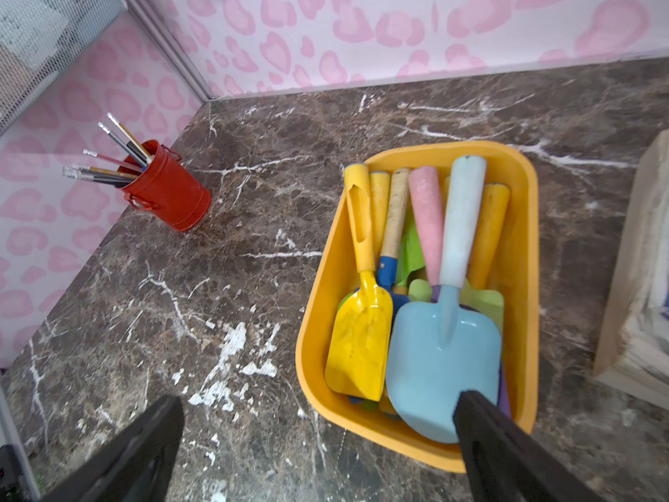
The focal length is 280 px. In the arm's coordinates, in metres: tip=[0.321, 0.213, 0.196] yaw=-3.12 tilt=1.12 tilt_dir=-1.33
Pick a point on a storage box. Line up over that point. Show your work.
Storage box: at (520, 321)
Going straight down, the gripper lands at: (388, 436)
Gap right in the image ≈ 0.098 m
Gap up in the image ≈ 0.063 m
Image right, in the arm's axes = (cos(yaw), sin(yaw)) = (cos(-3.12), sin(-3.12)) = (-1.000, -0.022)
Image up, in the arm's axes = (-sin(yaw), cos(yaw)) = (0.022, -1.000)
Move = gap right × image right + gap up × image up = 0.098 × (-1.000, -0.022) + 0.063 × (0.022, -1.000) = (-0.097, -0.065) m
Target = tip + move = (0.321, 0.213) + (-0.097, -0.065) = (0.224, 0.148) m
Length of the move = √((-0.097)² + (-0.065)²) = 0.117 m
Lined up before the move (within 0.02 m)? 0.117 ≥ 0.02, so no
